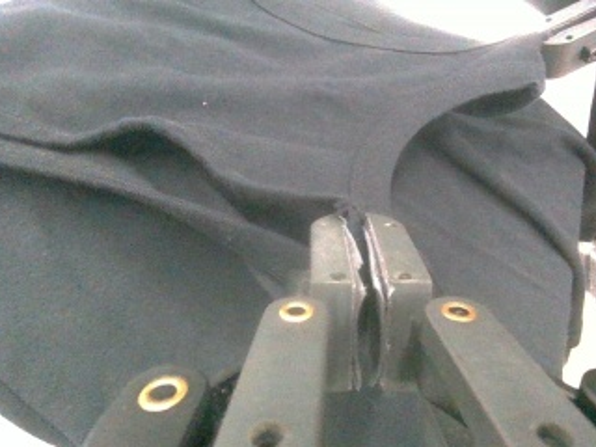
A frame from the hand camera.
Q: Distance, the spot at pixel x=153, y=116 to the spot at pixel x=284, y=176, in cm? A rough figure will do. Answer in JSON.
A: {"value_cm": 6}
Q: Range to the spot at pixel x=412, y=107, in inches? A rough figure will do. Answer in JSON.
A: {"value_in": 8}
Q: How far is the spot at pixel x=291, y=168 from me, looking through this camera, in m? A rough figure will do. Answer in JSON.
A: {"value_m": 0.18}
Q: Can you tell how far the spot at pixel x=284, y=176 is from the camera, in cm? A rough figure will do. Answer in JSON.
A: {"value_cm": 18}
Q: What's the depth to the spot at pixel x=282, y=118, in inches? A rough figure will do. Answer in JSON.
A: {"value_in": 8}
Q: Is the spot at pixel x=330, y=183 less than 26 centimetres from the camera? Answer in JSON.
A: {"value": true}
